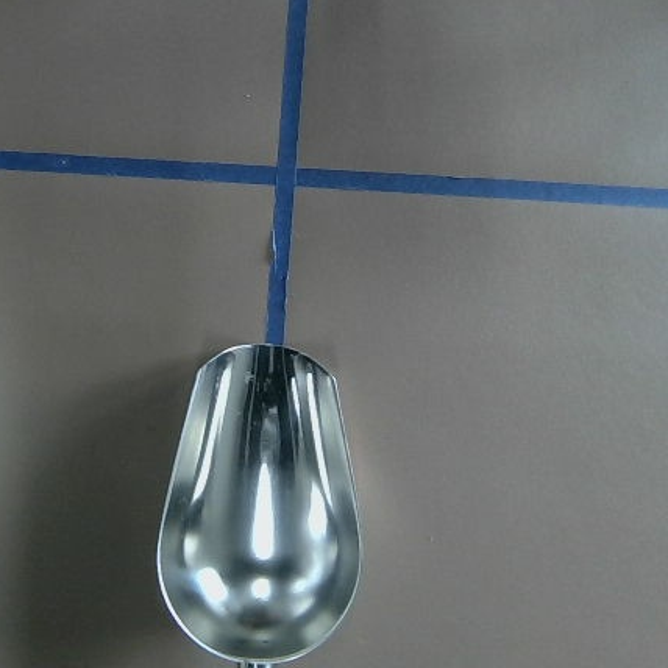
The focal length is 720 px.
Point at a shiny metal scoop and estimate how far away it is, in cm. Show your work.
Pixel: (261, 528)
Edges: (166, 504), (355, 504)
Size in the image = 355 - 166 = 189 px
Actual size ~ 9.4 cm
Depth = focal length * actual size / size in the image = 720 * 9.4 / 189 = 35.8 cm
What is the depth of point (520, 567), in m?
0.38
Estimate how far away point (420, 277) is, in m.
0.38
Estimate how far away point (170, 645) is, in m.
0.39
